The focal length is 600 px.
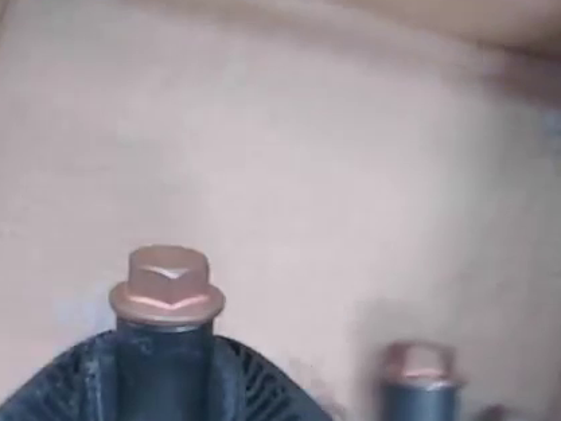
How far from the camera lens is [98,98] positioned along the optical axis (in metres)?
0.185

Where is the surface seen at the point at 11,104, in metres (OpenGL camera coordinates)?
(-0.084, 0.033, -0.186)

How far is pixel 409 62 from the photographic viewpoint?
7.28 inches

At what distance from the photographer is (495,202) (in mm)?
179

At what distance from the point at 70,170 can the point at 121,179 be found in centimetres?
1.6

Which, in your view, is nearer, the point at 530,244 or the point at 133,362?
the point at 133,362

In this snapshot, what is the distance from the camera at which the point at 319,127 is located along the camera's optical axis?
182 mm

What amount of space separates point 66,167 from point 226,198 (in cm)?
5.0

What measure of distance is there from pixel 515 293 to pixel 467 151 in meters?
0.043

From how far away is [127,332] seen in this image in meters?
0.109

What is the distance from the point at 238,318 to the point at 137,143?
0.061m

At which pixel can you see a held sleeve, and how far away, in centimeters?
(159,418), 11.1 centimeters

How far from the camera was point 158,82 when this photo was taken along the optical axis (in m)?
0.185

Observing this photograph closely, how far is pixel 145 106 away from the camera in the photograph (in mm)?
184

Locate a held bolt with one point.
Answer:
(167, 285)

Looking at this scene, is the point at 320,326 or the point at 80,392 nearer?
the point at 80,392

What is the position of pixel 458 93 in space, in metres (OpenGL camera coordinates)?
(0.051, 0.034, -0.183)

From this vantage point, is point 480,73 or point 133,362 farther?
point 480,73

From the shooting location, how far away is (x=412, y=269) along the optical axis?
0.176 m
